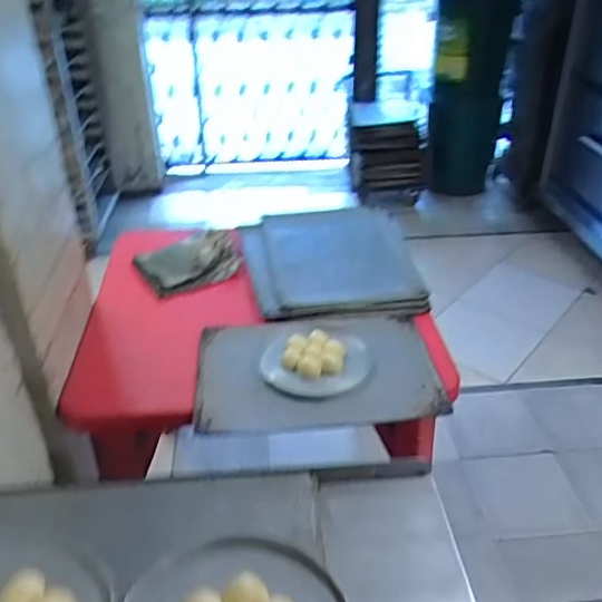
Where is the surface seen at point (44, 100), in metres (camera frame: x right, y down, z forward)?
(-0.517, -0.402, 1.277)

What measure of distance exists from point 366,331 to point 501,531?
82.3 centimetres

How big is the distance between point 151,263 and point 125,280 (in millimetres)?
84

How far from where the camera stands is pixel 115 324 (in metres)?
1.443

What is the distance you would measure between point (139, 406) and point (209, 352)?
0.301m

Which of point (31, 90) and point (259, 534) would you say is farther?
point (31, 90)

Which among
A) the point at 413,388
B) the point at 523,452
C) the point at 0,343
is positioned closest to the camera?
the point at 0,343

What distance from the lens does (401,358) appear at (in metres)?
1.236

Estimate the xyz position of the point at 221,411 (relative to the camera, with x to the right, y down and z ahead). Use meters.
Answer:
(-0.142, 0.198, 1.135)

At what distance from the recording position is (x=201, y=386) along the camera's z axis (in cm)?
119.7

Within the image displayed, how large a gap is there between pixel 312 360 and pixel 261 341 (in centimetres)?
12.2

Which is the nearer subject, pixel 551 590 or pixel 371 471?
pixel 371 471

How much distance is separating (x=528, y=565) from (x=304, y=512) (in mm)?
1188

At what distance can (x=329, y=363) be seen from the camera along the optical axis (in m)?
1.211

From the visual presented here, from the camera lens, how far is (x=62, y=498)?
72.7cm

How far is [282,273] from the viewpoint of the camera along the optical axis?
1.631 m

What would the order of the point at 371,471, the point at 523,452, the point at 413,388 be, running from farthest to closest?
the point at 523,452 → the point at 413,388 → the point at 371,471

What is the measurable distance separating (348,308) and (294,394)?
267 millimetres

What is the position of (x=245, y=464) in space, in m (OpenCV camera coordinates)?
(-0.098, 0.290, 1.127)

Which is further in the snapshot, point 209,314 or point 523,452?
point 523,452

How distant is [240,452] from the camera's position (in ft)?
3.648

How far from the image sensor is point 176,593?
0.635m

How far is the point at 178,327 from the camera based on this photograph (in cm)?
149.9
